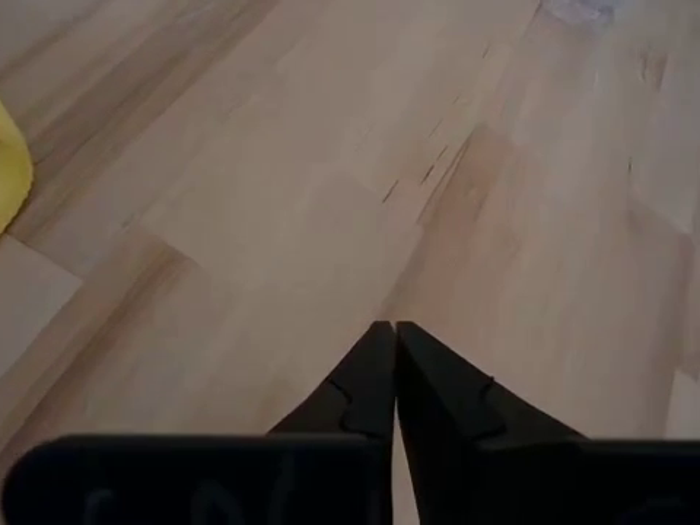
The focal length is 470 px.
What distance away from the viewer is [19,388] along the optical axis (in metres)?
0.138

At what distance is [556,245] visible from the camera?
0.222m

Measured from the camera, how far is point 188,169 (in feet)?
0.582

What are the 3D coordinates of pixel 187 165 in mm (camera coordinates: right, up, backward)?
(-61, 36, -178)

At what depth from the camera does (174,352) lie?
0.154m

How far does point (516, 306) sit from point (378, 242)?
0.220 feet

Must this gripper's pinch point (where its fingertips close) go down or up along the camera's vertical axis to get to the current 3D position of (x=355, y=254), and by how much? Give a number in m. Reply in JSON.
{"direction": "up", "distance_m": 0.023}

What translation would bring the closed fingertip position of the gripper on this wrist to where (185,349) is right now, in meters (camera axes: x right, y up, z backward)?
(-0.066, -0.008, -0.046)

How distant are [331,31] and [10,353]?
18.5cm

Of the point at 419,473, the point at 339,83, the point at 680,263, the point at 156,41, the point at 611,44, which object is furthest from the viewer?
the point at 611,44

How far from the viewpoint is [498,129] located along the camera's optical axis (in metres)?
0.236

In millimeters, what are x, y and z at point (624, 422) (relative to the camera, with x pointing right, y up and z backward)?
(119, -69, -200)

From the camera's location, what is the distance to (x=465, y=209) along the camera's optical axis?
8.36 inches

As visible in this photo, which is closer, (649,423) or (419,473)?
(419,473)

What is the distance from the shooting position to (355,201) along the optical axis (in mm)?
195

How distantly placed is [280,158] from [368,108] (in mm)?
51

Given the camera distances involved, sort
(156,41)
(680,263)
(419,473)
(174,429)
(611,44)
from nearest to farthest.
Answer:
(419,473) < (174,429) < (156,41) < (680,263) < (611,44)

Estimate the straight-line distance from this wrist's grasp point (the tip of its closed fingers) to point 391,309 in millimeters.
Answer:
75

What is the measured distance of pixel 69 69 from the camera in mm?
176

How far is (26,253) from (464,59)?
215 millimetres

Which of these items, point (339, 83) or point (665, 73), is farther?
point (665, 73)

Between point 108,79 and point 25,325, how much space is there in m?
0.096

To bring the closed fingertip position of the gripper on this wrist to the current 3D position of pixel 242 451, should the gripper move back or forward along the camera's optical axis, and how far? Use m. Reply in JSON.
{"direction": "back", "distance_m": 0.074}

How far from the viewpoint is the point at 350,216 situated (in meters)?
0.192

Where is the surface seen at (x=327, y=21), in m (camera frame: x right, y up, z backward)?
(-0.011, 0.115, -0.225)

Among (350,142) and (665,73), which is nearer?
(350,142)

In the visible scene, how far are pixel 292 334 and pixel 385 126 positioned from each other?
0.345ft
